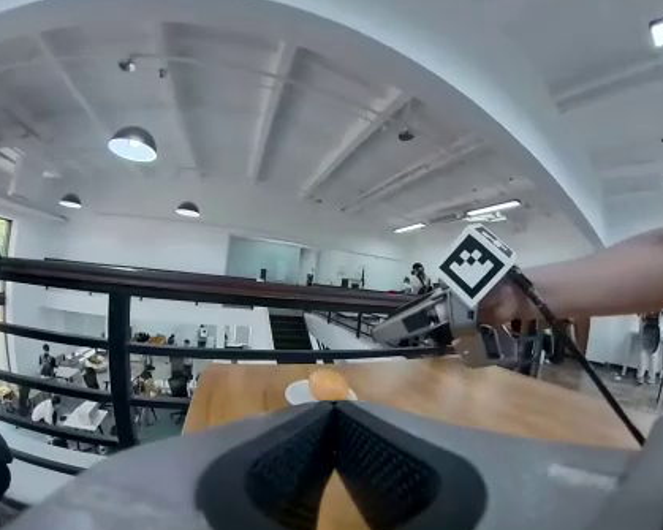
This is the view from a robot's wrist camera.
- What depth would a depth sensor at the camera report for the spot at x=119, y=189? No need to be exact.
- 5.0 metres
- What depth would a depth sensor at the camera report for the spot at x=106, y=258? No need to be exact.
- 4.9 metres
- What depth would a depth sensor at the camera report for the spot at x=174, y=132? No need to be exact.
- 3.8 metres
- What depth would a depth sensor at the camera report for the spot at x=253, y=271? No need to be exact.
- 7.0 metres
- What depth would a depth sensor at the camera report for the spot at x=271, y=143? No need to be exact.
- 4.5 metres
- What depth would a depth sensor at the camera report for the spot at x=157, y=239? No need to be exact.
- 5.6 metres
